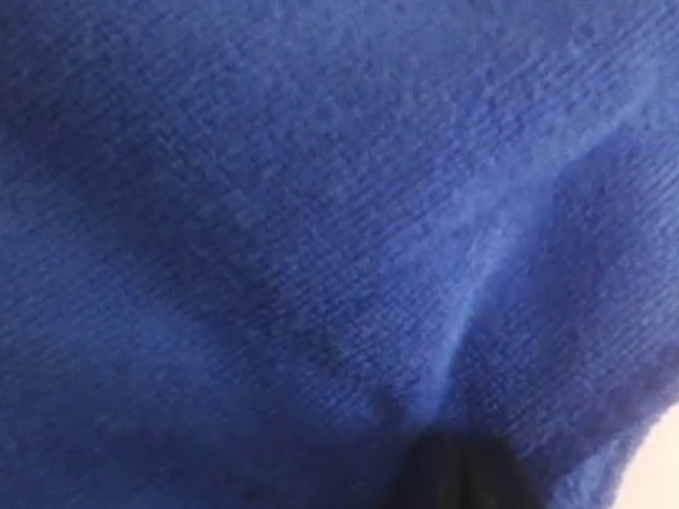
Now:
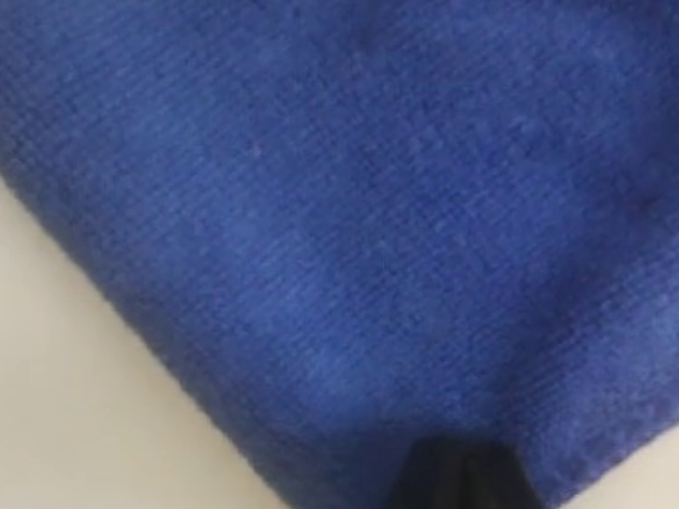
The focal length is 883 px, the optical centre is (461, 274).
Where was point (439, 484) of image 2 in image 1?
on the gripper
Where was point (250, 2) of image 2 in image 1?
out of view
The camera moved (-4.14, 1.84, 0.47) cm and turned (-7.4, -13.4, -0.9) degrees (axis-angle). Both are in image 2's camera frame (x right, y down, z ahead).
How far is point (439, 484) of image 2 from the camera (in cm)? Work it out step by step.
In image 1: it moves with the camera, so can't triangulate
Depth by eye ≈ 10.1 cm
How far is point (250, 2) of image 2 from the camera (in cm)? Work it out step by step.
In image 1: out of view, so can't triangulate
Depth by eye ≈ 10.5 cm
